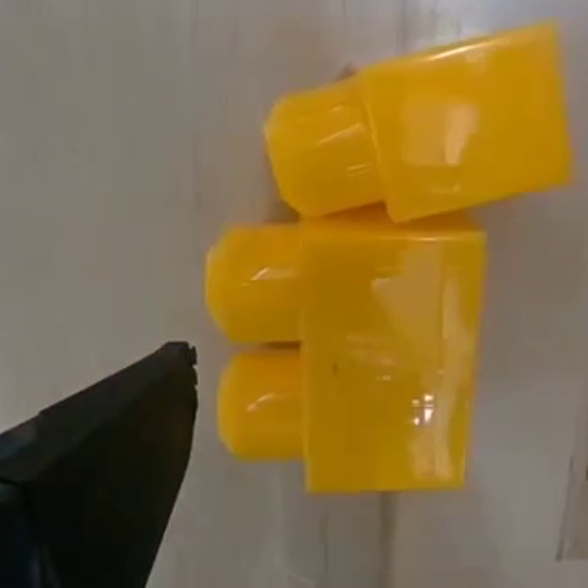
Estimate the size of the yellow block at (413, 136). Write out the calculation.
Real span: about 5.8 cm
Endpoints: (273, 171), (563, 100)
Span in the image = sqrt((563 - 273)^2 + (171 - 100)^2) = 299 px
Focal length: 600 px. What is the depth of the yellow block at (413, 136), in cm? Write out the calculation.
Depth = focal length * real span / span in the image = 600 * 5.8 / 299 = 11.6 cm
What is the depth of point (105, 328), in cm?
15.4
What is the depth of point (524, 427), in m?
0.173
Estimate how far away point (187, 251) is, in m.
0.149
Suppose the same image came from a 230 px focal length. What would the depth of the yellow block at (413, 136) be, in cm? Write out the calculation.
Depth = focal length * real span / span in the image = 230 * 5.8 / 299 = 4.5 cm
